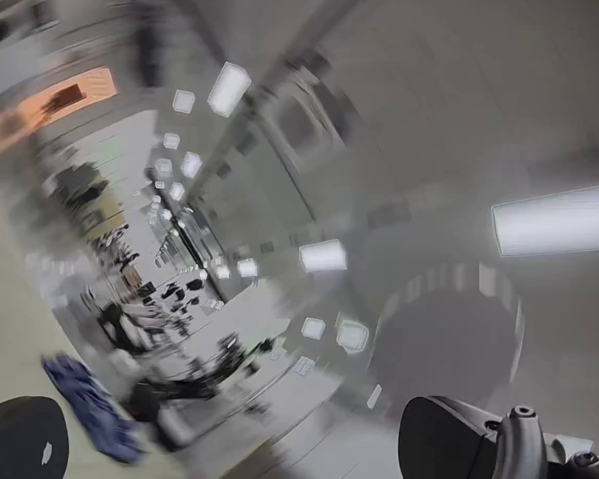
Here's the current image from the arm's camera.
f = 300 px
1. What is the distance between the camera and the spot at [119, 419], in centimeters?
approximately 57.8 cm
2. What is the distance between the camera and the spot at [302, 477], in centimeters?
approximately 76.6 cm
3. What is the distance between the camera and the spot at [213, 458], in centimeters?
approximately 233.8 cm
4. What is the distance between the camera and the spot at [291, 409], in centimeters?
approximately 258.9 cm
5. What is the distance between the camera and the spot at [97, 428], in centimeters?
approximately 47.1 cm
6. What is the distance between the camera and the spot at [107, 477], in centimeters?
approximately 37.2 cm
